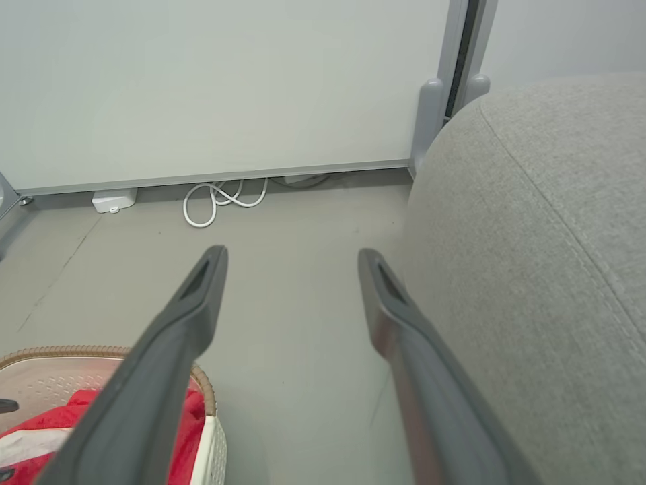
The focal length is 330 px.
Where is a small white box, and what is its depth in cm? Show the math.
Pixel: (111, 201)
Opposite edges: (92, 203), (134, 199)
Span in the image = √((134 − 92)² + (203 − 199)²) = 42 px
Physical span ≈ 10.0 cm
Distance = focal length × physical span / span in the image = 330 × 10.0 / 42 = 78.6 cm
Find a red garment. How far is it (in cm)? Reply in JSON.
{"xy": [60, 418], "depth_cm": 37.7}
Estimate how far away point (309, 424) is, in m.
0.429
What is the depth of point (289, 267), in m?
0.624
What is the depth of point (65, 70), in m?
0.580
